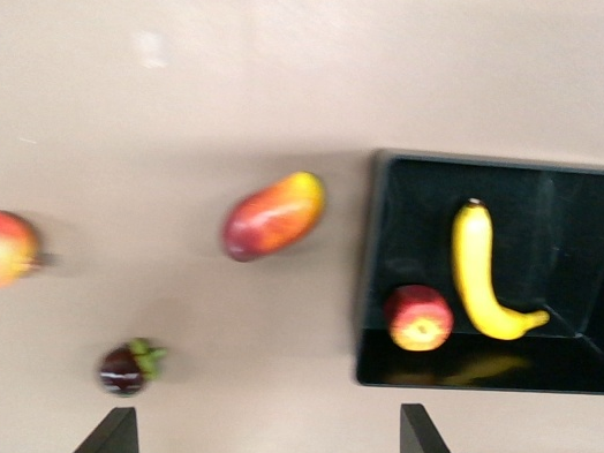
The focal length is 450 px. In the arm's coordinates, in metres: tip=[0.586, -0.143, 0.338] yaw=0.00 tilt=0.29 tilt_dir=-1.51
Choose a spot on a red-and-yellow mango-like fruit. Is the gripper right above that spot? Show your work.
Red-and-yellow mango-like fruit: at (277, 216)
Where the gripper would land: (282, 198)
Error right in the picture ≈ -0.006 m
Error up in the picture ≈ -0.016 m
Picture right, in the arm's axes = (cos(yaw), sin(yaw)) = (cos(0.00), sin(0.00)) = (1.000, 0.000)
Picture up, in the arm's axes = (-sin(yaw), cos(yaw)) = (0.000, 1.000)
Move = error right × picture right + error up × picture up = -0.006 × (1.000, 0.000) + (-0.016) × (0.000, 1.000) = (-0.006, -0.016) m
Target = tip + move = (0.586, -0.143) + (-0.006, -0.016) = (0.580, -0.159) m
Length of the move = √((-0.006)² + (-0.016)²) = 0.017 m
Lined up (within 0.02 m)? 0.017 < 0.02, so yes
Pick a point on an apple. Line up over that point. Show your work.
Apple: at (417, 311)
Where the gripper would land: (282, 198)
Error right in the picture ≈ 0.140 m
Error up in the picture ≈ -0.125 m
Picture right, in the arm's axes = (cos(yaw), sin(yaw)) = (cos(0.00), sin(0.00)) = (1.000, 0.000)
Picture up, in the arm's axes = (-sin(yaw), cos(yaw)) = (0.000, 1.000)
Move = error right × picture right + error up × picture up = 0.140 × (1.000, 0.000) + (-0.125) × (0.000, 1.000) = (0.140, -0.125) m
Target = tip + move = (0.586, -0.143) + (0.140, -0.125) = (0.726, -0.268) m
Length of the move = √(0.140² + (-0.125)²) = 0.188 m
Already lined up (within 0.02 m)? 0.188 ≥ 0.02, so no
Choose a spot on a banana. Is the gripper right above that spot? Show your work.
Banana: at (501, 323)
Where the gripper would land: (282, 198)
Error right in the picture ≈ 0.247 m
Error up in the picture ≈ -0.157 m
Picture right, in the arm's axes = (cos(yaw), sin(yaw)) = (cos(0.00), sin(0.00)) = (1.000, 0.000)
Picture up, in the arm's axes = (-sin(yaw), cos(yaw)) = (0.000, 1.000)
Move = error right × picture right + error up × picture up = 0.247 × (1.000, 0.000) + (-0.157) × (0.000, 1.000) = (0.247, -0.157) m
Target = tip + move = (0.586, -0.143) + (0.247, -0.157) = (0.833, -0.300) m
Length of the move = √(0.247² + (-0.157)²) = 0.293 m
Lined up (within 0.02 m)? 0.293 ≥ 0.02, so no
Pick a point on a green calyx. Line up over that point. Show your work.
Green calyx: at (146, 356)
Where the gripper would land: (282, 198)
Error right in the picture ≈ -0.169 m
Error up in the picture ≈ -0.196 m
Picture right, in the arm's axes = (cos(yaw), sin(yaw)) = (cos(0.00), sin(0.00)) = (1.000, 0.000)
Picture up, in the arm's axes = (-sin(yaw), cos(yaw)) = (0.000, 1.000)
Move = error right × picture right + error up × picture up = -0.169 × (1.000, 0.000) + (-0.196) × (0.000, 1.000) = (-0.169, -0.196) m
Target = tip + move = (0.586, -0.143) + (-0.169, -0.196) = (0.417, -0.339) m
Length of the move = √((-0.169)² + (-0.196)²) = 0.259 m
Already lined up (within 0.02 m)? 0.259 ≥ 0.02, so no
